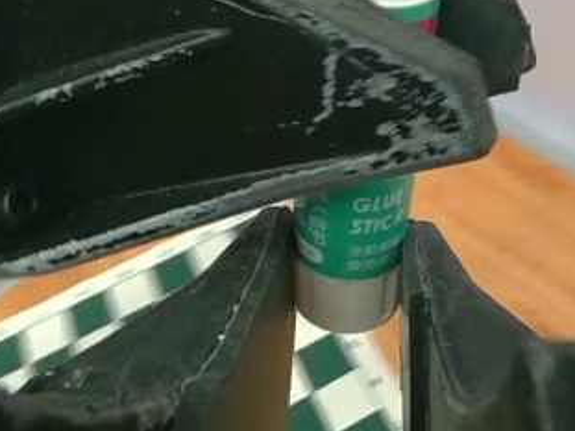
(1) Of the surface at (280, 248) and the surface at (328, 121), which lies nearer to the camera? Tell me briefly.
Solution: the surface at (328, 121)
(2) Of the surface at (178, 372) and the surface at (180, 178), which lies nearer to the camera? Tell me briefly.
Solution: the surface at (178, 372)
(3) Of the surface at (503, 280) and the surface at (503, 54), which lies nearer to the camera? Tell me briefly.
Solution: the surface at (503, 54)
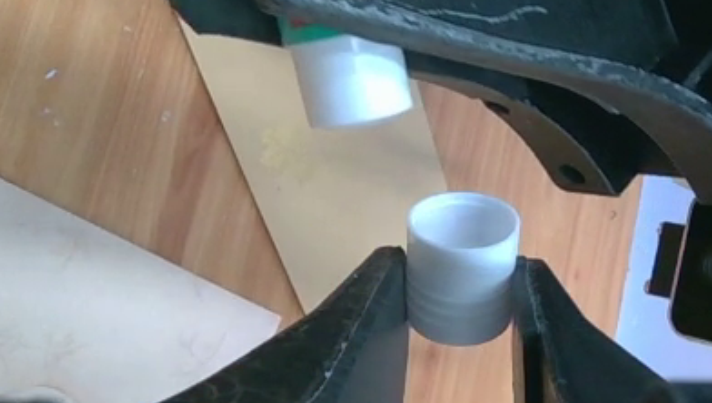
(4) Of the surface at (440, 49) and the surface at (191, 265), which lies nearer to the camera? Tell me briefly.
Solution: the surface at (440, 49)
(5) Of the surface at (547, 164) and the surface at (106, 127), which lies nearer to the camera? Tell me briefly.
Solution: the surface at (547, 164)
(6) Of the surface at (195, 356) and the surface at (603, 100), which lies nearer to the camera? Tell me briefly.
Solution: the surface at (603, 100)
